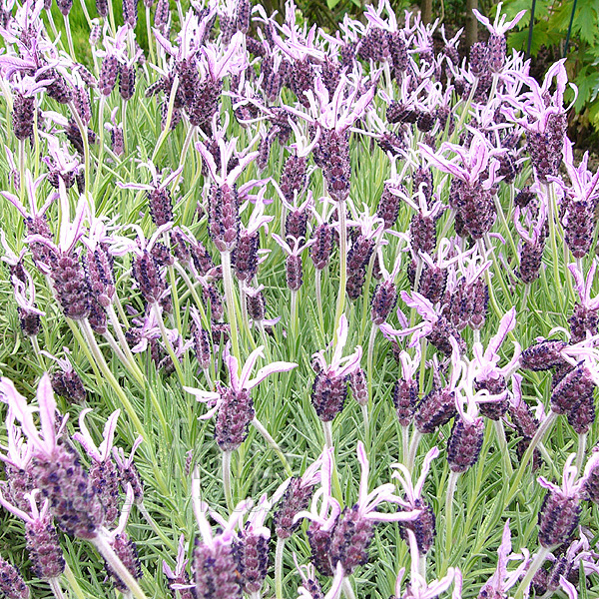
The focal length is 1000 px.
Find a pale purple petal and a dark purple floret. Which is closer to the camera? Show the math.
Pale purple petal: pixel (270, 371), depth ~ 37.1 cm
Dark purple floret: pixel (68, 492), depth ~ 30.7 cm
Comparison: 30.7 < 37.1
Closer to the camera: dark purple floret
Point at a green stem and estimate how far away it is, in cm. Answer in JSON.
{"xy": [341, 266], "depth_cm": 48.5}
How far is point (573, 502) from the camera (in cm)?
36.8
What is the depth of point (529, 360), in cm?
40.5
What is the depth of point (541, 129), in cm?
52.1
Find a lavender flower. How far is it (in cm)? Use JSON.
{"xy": [102, 464], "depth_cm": 37.4}
